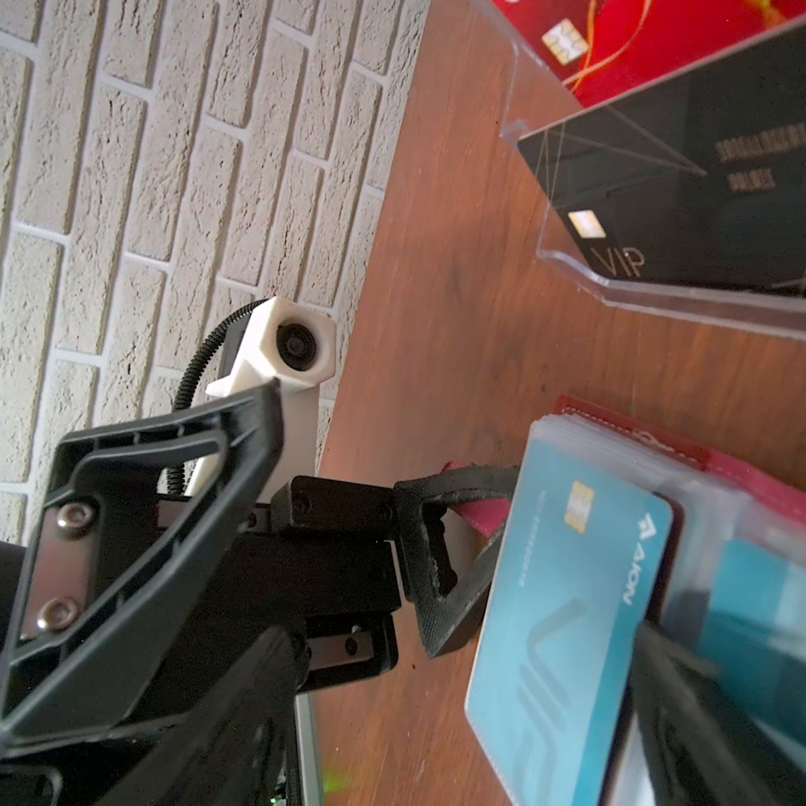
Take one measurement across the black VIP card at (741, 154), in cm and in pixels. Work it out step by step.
True span ~ 4.5 cm
Edges: (702, 62), (802, 296)
Apparent span = sqrt((802 - 702)**2 + (296 - 62)**2) = 254 px
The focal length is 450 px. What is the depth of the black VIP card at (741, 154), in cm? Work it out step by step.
Distance = focal length * true span / apparent span = 450 * 4.5 / 254 = 8.0 cm
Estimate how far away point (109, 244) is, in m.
0.486
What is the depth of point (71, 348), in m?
0.490
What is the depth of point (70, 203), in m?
0.466
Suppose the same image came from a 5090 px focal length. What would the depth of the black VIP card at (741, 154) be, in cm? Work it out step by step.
Distance = focal length * true span / apparent span = 5090 * 4.5 / 254 = 90.2 cm
